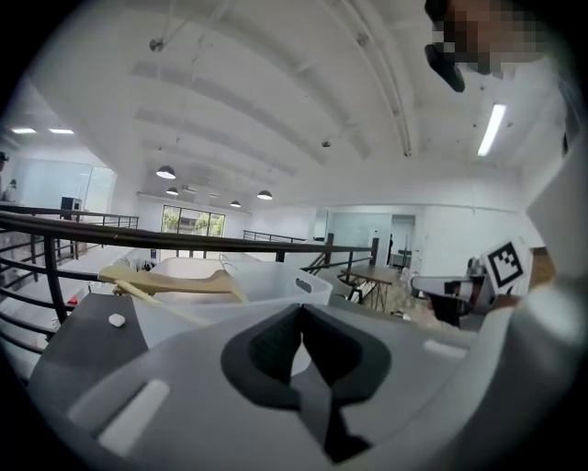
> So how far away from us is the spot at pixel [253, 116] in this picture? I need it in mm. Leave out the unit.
2630
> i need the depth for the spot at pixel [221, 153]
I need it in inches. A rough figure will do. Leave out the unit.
155
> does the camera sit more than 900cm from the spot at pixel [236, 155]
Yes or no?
no
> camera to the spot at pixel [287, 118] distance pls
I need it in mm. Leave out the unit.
2698
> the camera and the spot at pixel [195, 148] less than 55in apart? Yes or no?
no
